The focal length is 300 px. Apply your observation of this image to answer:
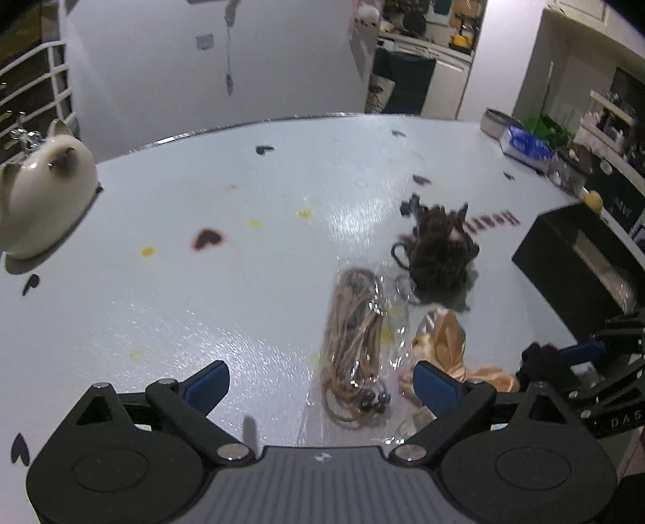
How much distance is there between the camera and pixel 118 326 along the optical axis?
20.3 cm

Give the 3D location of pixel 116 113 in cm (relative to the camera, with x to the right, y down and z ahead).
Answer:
(-69.4, -61.4, 70.1)

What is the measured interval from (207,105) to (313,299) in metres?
0.995

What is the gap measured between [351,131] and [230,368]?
0.445 metres

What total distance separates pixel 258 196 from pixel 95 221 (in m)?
0.205

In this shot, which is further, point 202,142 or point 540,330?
point 202,142

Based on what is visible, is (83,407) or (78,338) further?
(78,338)

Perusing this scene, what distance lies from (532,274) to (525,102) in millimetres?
1904

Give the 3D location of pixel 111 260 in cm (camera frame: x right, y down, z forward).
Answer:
(-20.8, -3.3, 24.3)

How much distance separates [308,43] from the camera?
0.812m

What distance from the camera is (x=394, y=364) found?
8.33 inches

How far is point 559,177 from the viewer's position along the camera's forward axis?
0.479 metres

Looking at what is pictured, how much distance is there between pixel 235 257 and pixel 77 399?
7.26 inches

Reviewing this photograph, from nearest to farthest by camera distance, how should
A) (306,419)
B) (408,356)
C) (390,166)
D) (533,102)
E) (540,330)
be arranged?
(306,419) < (408,356) < (540,330) < (390,166) < (533,102)

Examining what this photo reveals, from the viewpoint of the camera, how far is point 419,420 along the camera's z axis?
18.6 cm

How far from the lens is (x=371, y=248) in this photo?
28.5cm

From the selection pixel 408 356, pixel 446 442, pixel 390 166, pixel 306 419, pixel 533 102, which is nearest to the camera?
pixel 446 442

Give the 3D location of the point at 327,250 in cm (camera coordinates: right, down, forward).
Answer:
(0.6, -4.0, 27.7)

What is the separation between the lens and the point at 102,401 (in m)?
0.073

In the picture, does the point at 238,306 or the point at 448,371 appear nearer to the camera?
the point at 448,371

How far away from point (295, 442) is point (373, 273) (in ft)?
0.519

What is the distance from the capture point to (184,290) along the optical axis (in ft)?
0.764

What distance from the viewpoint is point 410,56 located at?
104.6cm
